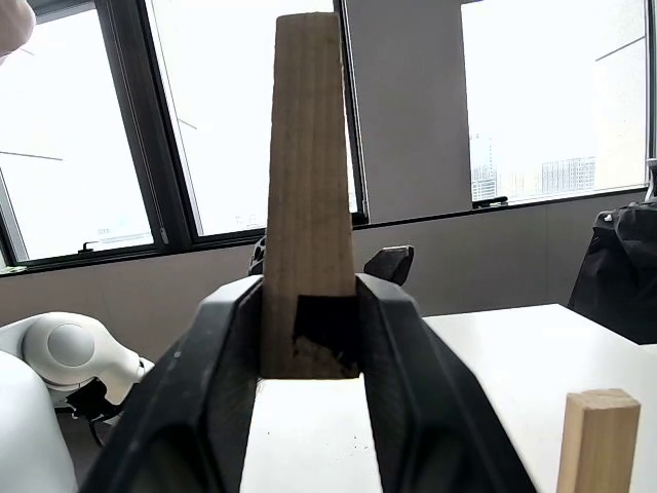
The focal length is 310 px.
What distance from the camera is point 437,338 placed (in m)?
0.07

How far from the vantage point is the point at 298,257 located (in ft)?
0.32

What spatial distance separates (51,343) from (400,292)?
0.29 m

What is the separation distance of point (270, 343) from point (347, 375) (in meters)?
0.02

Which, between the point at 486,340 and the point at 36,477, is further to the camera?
the point at 486,340

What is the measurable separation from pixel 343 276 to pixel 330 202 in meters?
0.03

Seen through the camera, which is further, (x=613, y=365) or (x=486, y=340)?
(x=486, y=340)

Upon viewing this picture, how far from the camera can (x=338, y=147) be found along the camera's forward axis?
0.11 meters

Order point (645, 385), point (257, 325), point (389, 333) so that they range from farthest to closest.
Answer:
point (645, 385), point (257, 325), point (389, 333)

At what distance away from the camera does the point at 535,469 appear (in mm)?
398

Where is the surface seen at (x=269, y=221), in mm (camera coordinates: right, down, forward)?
(-16, -14, 103)

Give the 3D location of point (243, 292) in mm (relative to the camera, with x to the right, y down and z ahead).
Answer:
(-20, 7, 83)

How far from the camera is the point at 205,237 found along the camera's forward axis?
1.67 meters

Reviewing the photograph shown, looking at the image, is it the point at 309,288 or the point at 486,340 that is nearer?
the point at 309,288

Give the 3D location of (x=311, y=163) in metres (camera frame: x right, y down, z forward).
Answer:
(-0.002, -0.035, 0.109)

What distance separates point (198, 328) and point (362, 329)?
1.69 inches

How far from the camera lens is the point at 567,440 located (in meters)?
0.21

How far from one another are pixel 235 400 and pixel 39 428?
230 millimetres

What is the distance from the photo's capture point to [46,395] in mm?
226

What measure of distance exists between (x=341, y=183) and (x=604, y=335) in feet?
2.75

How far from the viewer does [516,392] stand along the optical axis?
539 millimetres

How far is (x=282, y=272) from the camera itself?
0.10 m

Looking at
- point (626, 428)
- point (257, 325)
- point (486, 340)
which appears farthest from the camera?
point (486, 340)
